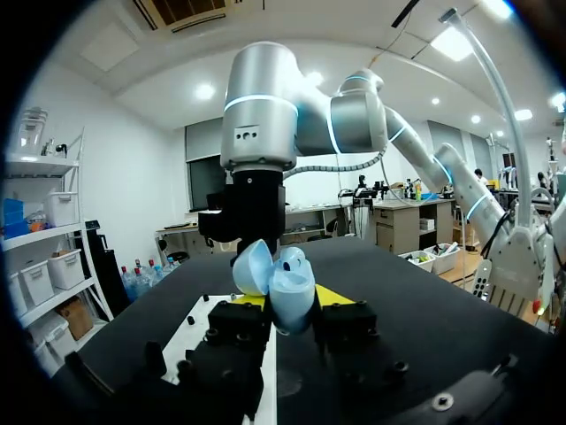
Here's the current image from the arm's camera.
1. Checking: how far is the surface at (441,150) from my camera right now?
Approximately 0.438 m.
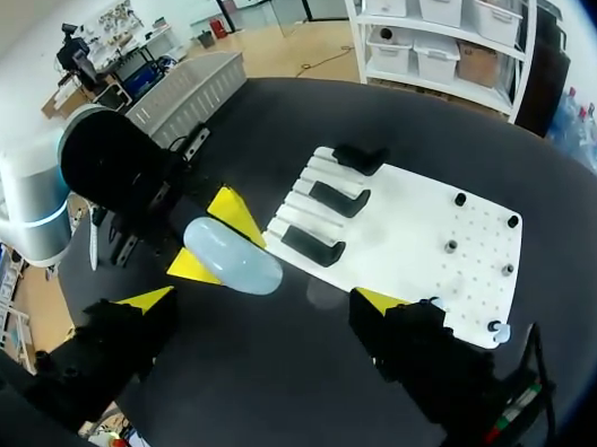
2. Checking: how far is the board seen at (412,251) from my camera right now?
Approximately 0.223 m.
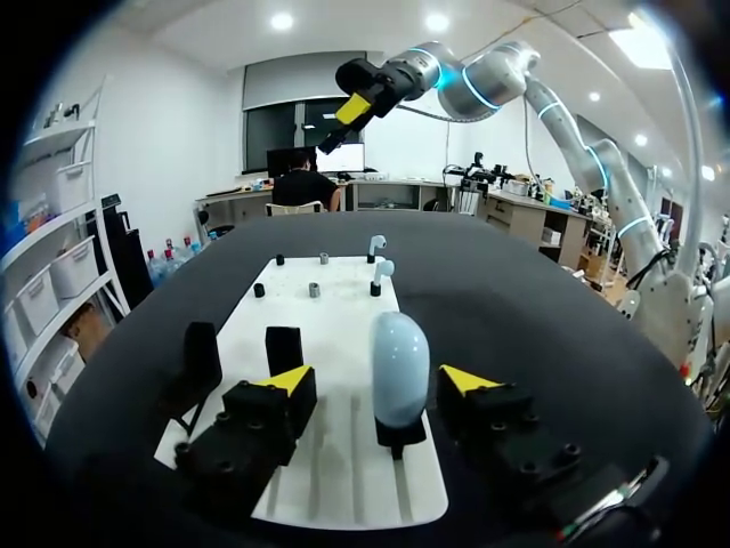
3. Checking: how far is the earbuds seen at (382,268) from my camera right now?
Approximately 0.224 m.
